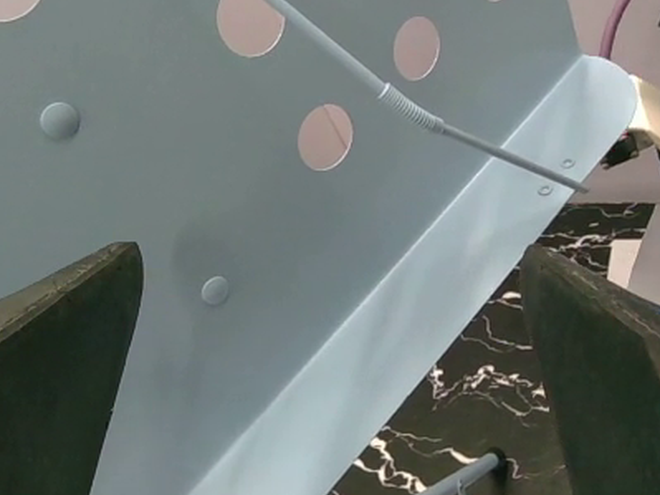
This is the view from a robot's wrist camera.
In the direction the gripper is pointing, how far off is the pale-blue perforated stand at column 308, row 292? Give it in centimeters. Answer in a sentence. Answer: Along where the gripper points, the separation between its tips and the pale-blue perforated stand is 2.0 cm.
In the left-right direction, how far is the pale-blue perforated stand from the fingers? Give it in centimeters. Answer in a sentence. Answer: The side offset from the fingertips to the pale-blue perforated stand works out to 0.7 cm to the left.
